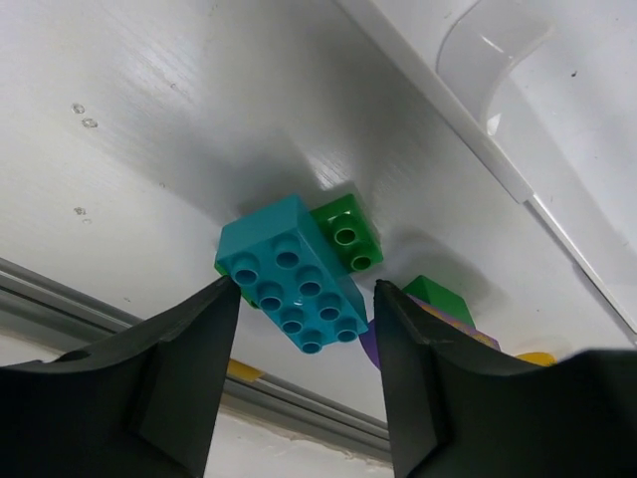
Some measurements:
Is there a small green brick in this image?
yes
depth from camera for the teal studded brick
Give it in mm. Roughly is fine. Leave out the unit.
135
